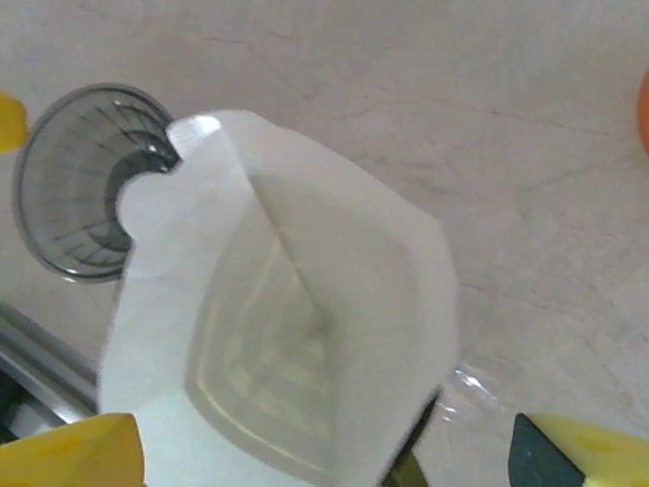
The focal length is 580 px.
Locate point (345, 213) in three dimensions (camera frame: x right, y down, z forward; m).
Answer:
(0.006, -0.009, 0.165)

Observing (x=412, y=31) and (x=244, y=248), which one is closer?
(x=244, y=248)

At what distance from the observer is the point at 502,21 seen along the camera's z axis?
1.096 feet

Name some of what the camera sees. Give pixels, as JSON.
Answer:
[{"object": "paper filter", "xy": [297, 328]}]

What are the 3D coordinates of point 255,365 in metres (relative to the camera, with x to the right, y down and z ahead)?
(-0.022, 0.040, 0.190)

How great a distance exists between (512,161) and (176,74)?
0.226m

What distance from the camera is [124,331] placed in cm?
15.0

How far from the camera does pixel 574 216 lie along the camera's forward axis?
0.315 metres

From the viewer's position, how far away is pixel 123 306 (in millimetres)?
150

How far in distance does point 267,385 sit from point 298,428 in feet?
0.058

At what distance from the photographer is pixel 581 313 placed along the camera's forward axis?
310mm

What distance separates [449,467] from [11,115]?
27.2cm

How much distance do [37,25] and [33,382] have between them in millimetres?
258

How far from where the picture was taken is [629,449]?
7.7cm

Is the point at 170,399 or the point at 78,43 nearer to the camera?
the point at 170,399

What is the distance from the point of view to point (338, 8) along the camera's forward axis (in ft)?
1.183

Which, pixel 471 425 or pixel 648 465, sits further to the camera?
pixel 471 425

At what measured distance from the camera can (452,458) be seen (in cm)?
32.0
